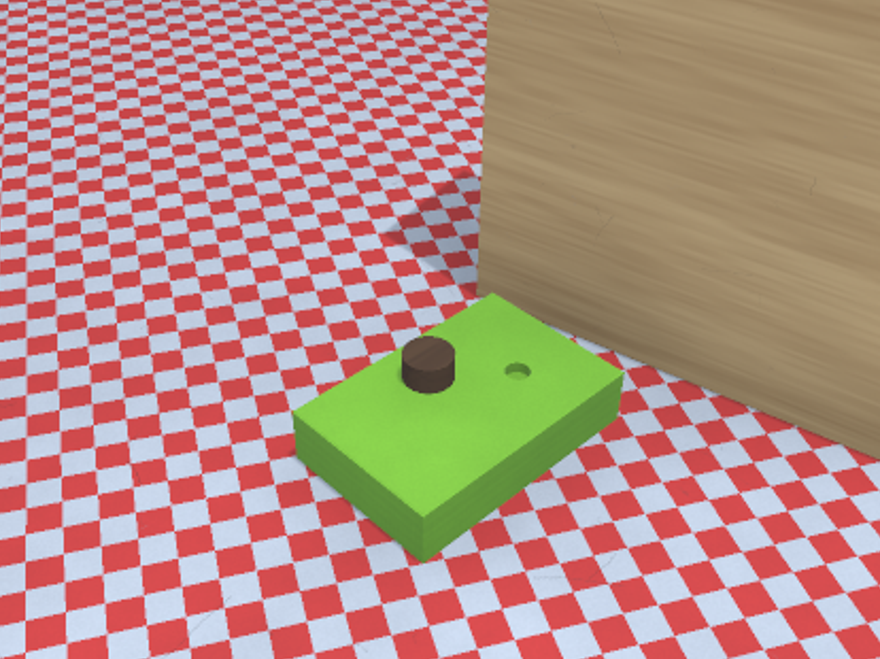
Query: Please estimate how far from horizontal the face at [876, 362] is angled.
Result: Roughly 90°.
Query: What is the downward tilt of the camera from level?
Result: Roughly 39°.
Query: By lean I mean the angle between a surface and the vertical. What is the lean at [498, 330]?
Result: Roughly 90°.
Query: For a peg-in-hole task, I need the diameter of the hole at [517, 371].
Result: Roughly 0.007 m.
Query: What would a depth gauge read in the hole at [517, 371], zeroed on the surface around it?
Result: Roughly 0.003 m.
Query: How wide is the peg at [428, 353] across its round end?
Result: Roughly 0.014 m.
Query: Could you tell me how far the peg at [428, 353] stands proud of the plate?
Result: Roughly 0.008 m.
